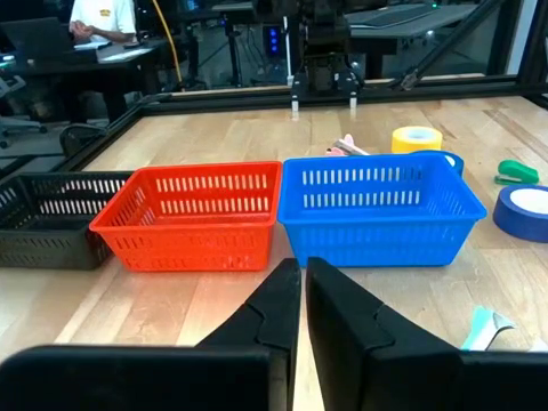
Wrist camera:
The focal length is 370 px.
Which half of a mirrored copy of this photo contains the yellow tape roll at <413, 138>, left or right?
Left.
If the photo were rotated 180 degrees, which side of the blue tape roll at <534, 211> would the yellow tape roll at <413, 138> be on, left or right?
Right.
